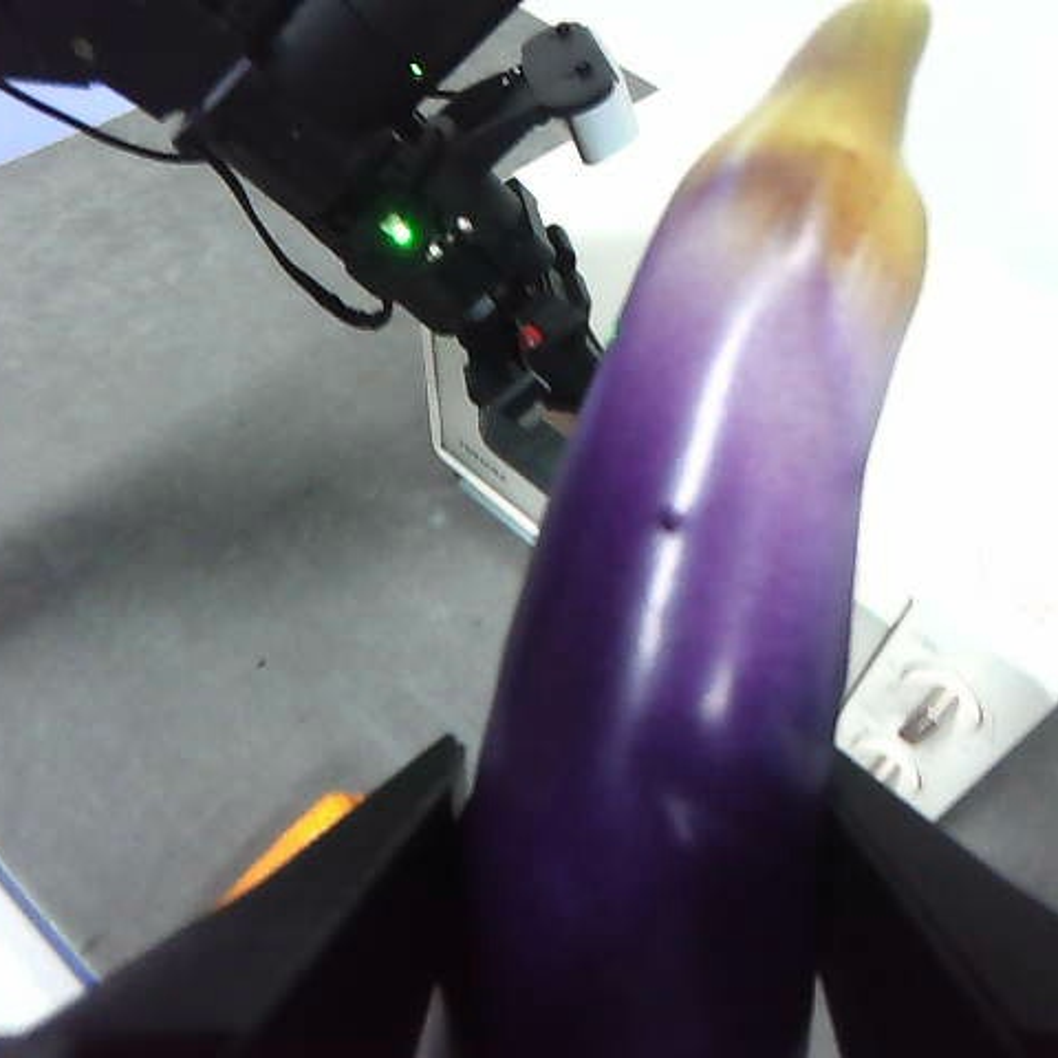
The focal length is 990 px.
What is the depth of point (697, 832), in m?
0.095
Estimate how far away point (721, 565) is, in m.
0.099
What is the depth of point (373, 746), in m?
0.536
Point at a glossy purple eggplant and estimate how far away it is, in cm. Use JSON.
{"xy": [715, 571], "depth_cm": 9.9}
